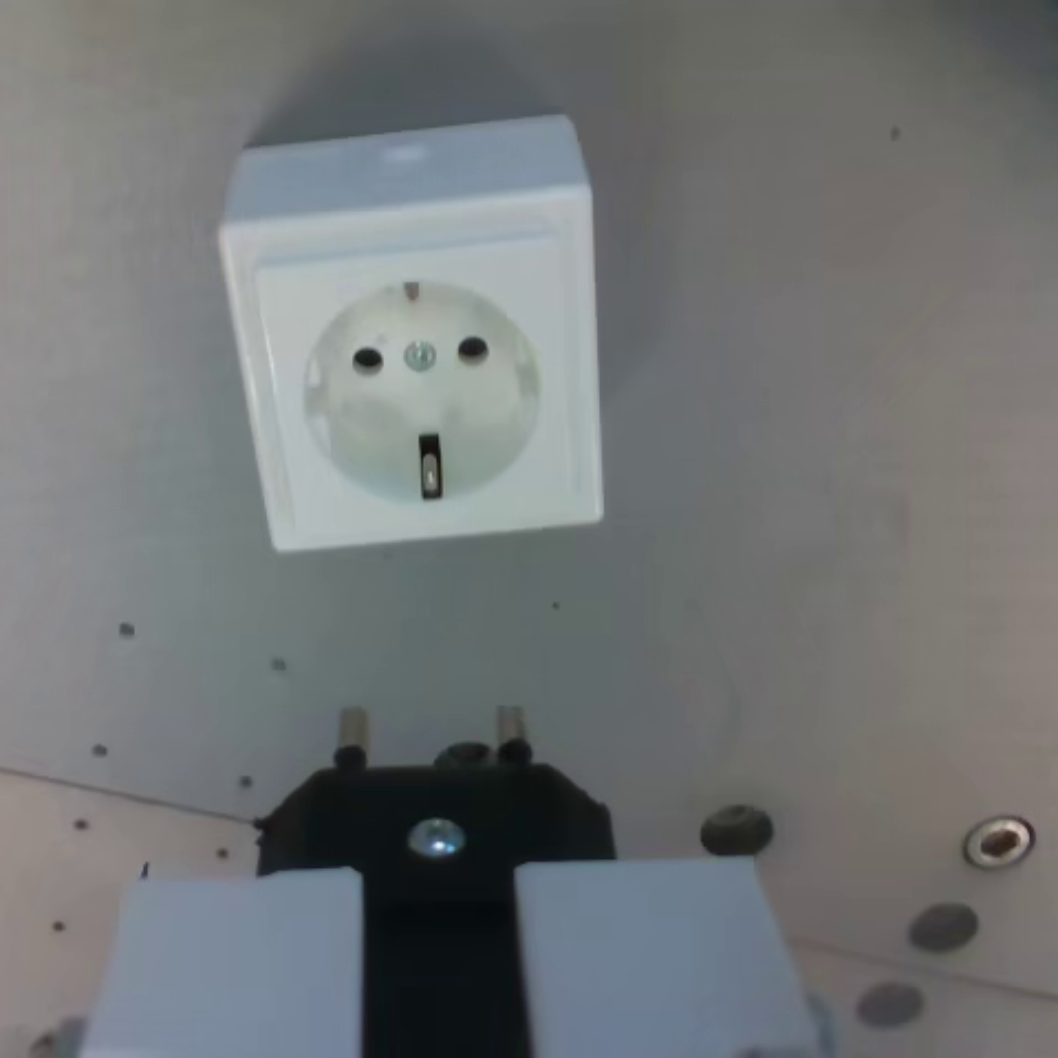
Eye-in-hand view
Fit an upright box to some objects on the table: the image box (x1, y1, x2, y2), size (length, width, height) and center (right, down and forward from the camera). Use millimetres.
white power socket: [220, 117, 602, 551], [62, 59, 52], [-20, -38, 246] mm

